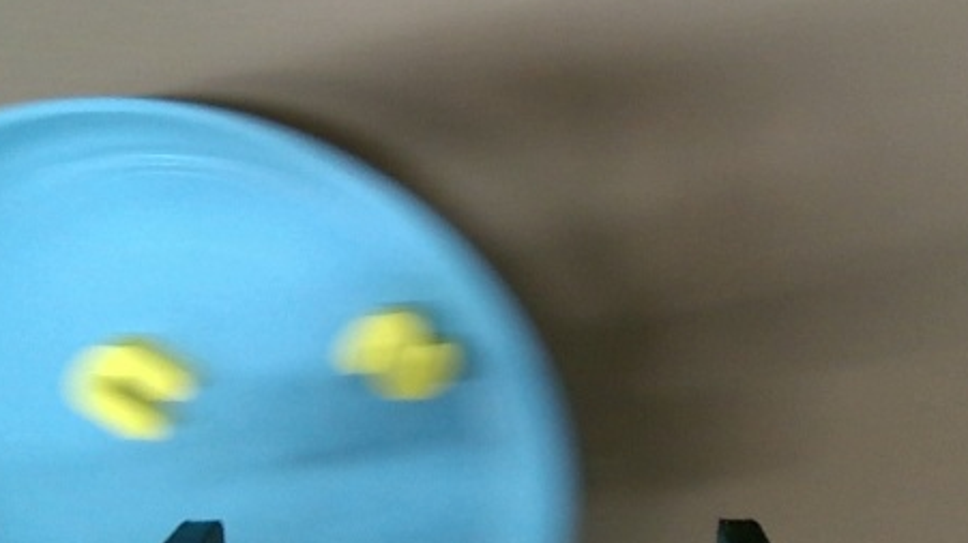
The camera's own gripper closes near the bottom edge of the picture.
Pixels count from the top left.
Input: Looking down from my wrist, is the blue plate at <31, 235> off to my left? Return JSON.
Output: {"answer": true}
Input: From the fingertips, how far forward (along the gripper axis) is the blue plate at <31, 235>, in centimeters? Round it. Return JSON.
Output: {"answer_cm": 5}
